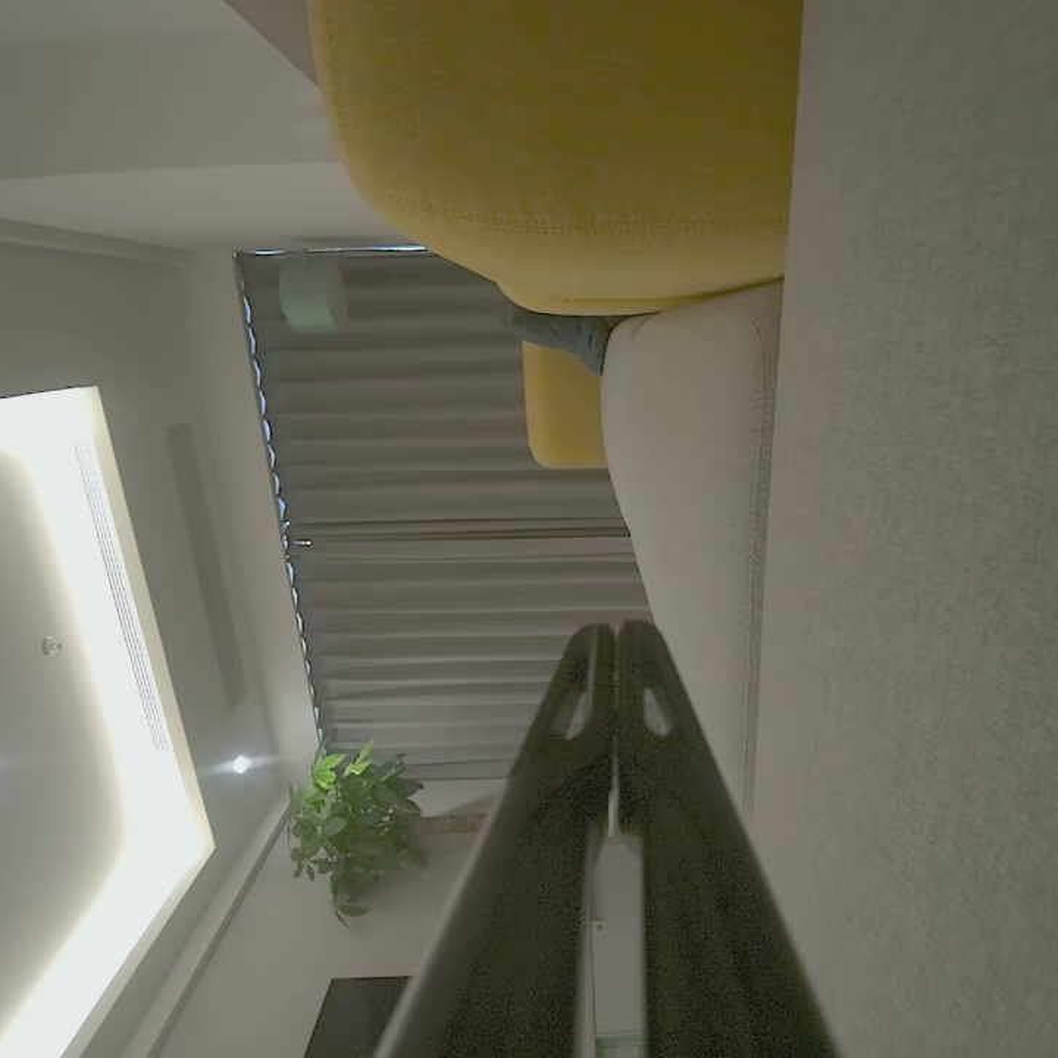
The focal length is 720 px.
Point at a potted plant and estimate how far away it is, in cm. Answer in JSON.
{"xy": [353, 822], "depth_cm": 356.1}
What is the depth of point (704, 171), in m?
0.500
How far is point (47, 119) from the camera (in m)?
1.614
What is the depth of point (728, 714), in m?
0.746
